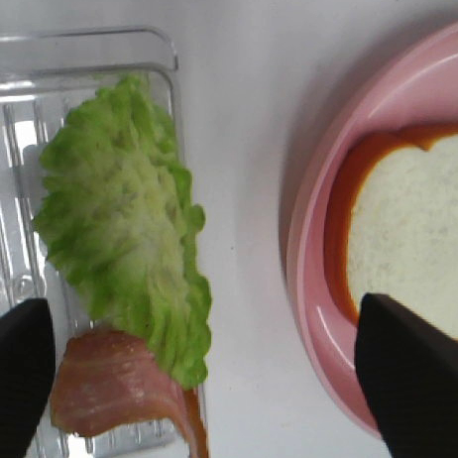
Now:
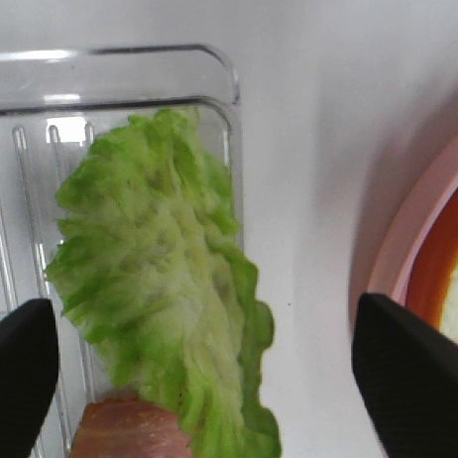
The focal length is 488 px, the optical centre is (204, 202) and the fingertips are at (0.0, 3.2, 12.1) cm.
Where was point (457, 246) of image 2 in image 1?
[354, 187]
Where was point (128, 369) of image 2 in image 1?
[102, 306]
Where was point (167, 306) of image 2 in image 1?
[132, 248]
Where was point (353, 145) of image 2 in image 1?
[272, 114]
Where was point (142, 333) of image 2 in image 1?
[113, 274]
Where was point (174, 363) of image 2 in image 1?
[141, 297]
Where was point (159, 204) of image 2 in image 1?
[122, 160]
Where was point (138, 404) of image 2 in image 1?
[111, 337]
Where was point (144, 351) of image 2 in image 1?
[115, 289]
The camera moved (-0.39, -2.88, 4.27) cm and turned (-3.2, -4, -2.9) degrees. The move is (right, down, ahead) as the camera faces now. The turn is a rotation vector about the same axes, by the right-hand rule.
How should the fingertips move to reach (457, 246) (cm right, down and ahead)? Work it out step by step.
Same point in image 1: (354, 187)
Lens distortion: small
Corrected for the turn = (354, 187) rotated by (3.2, 4, 2.9) degrees = (394, 168)
Shift in y = 168 - 246 = -78 px
Pixels from centre = 168 - 202 = -34 px
Depth = (focal length × move down - pixels from centre × move ahead) / shift = (488 × (-2.88) - (-34) × 4.27) / (-78) = (-1405.44 - (-145.18)) / (-78) = -1260.26 / (-78) = 16.2 cm
Right of the camera = (x - centre x) × depth / focal length = (457 - 204) × 16.2 / 488 = 8.4 cm
Down from the camera = (y - centre y) × depth / focal length = (246 - 202) × 16.2 / 488 = 1.5 cm
Offset = (right, down, depth) - fingertips = (8.4, 1.5, 16.2) - (0.0, 3.2, 12.1) = (8.4, -1.7, 4.1) cm
Is that point where the fingertips would close? no
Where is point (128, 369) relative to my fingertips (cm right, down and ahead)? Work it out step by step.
Same point in image 1: (102, 306)
Lens distortion: small
Corrected for the turn = (102, 306) rotated by (3.2, 4, 2.9) degrees = (134, 272)
Shift in y = 272 - 369 = -97 px
Pixels from centre = 272 - 202 = 70 px
Depth = (focal length × move down - pixels from centre × move ahead) / shift = (488 × (-2.88) - 70 × 4.27) / (-97) = (-1405.44 - 298.9) / (-97) = -1704.34 / (-97) = 17.6 cm
Right of the camera = (x - centre x) × depth / focal length = (128 - 204) × 17.6 / 488 = -2.7 cm
Down from the camera = (y - centre y) × depth / focal length = (369 - 202) × 17.6 / 488 = 6.0 cm
Offset = (right, down, depth) - fingertips = (-2.7, 6.0, 17.6) - (0.0, 3.2, 12.1) = (-2.7, 2.8, 5.5) cm
Is that point where the fingertips would close? no
